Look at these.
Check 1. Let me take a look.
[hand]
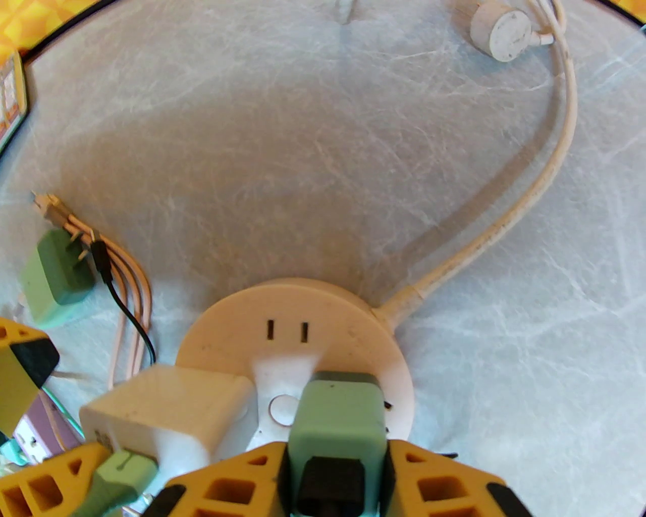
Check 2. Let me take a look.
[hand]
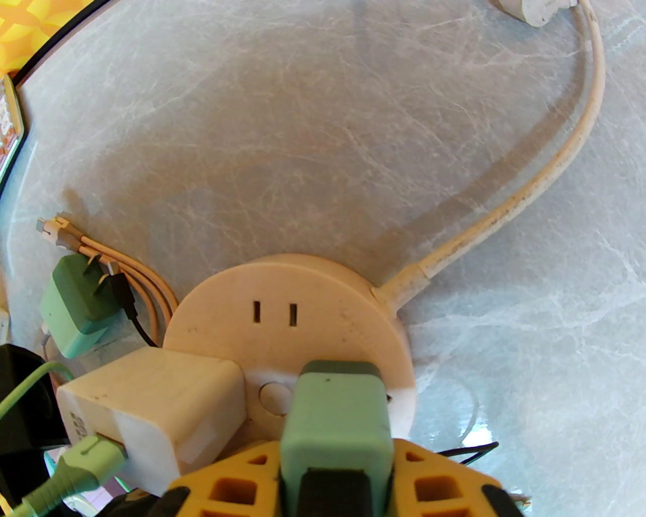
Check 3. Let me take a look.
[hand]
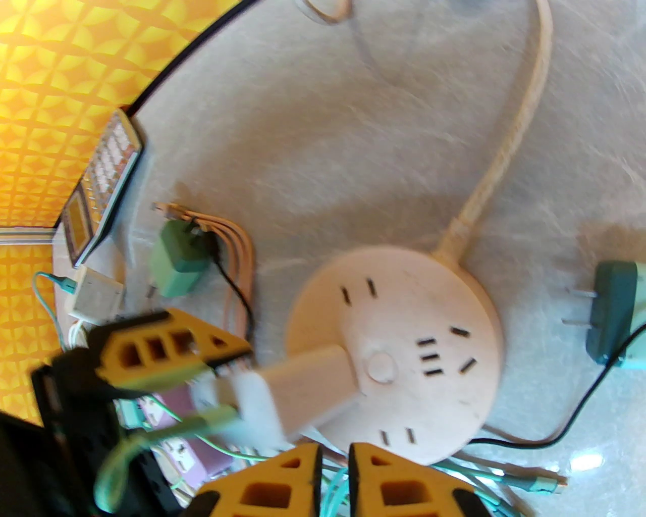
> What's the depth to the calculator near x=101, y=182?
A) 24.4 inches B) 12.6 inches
B) 12.6 inches
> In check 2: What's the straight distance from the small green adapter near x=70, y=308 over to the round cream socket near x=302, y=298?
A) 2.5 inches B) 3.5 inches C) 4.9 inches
C) 4.9 inches
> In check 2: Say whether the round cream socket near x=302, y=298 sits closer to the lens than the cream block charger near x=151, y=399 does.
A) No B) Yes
A) No
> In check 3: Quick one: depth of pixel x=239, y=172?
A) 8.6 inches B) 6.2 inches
A) 8.6 inches
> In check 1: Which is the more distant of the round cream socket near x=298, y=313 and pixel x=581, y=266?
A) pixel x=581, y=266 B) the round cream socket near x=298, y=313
A) pixel x=581, y=266
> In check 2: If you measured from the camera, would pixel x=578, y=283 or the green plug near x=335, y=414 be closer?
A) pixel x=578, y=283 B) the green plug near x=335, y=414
B) the green plug near x=335, y=414
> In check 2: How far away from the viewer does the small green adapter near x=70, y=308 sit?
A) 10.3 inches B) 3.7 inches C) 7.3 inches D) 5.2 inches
D) 5.2 inches
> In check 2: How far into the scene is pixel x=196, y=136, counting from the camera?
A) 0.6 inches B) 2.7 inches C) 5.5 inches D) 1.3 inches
C) 5.5 inches
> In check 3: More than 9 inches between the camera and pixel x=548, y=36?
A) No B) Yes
A) No
